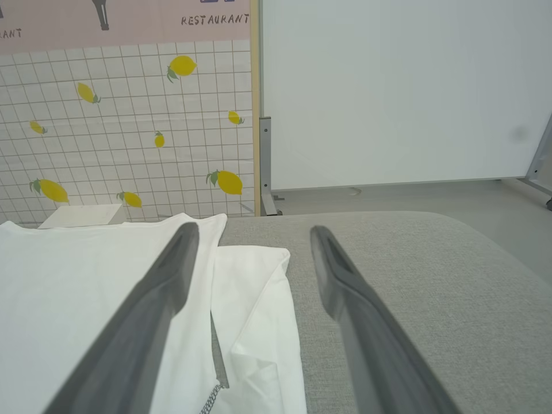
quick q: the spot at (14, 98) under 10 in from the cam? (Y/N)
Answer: N.
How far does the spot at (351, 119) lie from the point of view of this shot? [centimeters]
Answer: 105.7
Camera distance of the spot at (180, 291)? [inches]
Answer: 3.1
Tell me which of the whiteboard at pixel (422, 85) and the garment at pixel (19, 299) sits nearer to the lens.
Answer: garment
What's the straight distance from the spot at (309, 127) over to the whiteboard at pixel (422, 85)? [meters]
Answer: 0.407
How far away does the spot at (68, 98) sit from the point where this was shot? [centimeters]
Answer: 73.5
